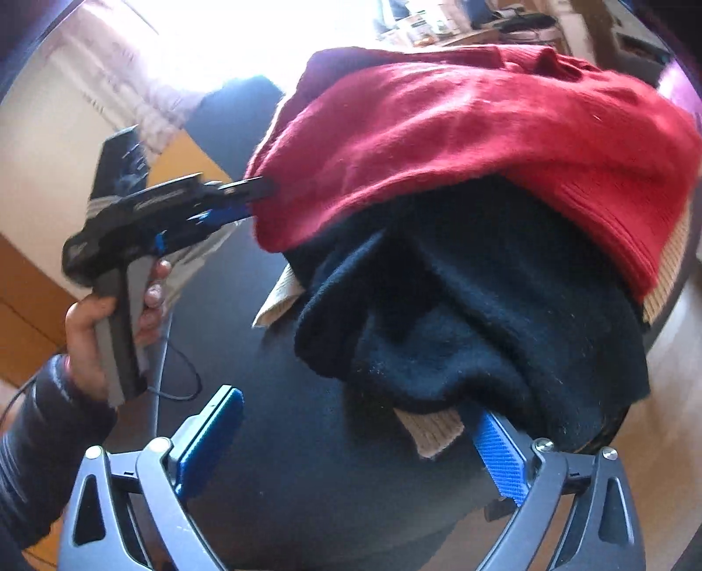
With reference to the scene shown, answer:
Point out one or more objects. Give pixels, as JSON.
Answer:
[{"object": "black garment", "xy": [474, 316]}]

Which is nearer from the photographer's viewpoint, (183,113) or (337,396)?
(337,396)

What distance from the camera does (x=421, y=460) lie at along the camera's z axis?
0.396 feet

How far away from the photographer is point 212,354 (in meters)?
0.294

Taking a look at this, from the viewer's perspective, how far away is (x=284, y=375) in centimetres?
20.7

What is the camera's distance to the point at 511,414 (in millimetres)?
80

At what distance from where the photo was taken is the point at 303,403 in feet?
0.594

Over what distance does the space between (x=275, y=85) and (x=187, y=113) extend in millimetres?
394

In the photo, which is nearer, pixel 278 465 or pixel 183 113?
pixel 278 465

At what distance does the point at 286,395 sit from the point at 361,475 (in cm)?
8.7

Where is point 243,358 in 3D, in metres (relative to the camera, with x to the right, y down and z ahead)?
(-0.107, 0.051, 0.252)

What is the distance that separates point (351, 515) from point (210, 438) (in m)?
0.098

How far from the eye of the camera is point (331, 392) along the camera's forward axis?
0.174m

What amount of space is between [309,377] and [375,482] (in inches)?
3.58

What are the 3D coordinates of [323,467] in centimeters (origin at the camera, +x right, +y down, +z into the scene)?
(-1.7, 9.9, 14.6)

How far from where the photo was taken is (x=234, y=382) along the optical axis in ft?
0.790

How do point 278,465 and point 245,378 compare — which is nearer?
point 278,465

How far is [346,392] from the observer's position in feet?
0.551
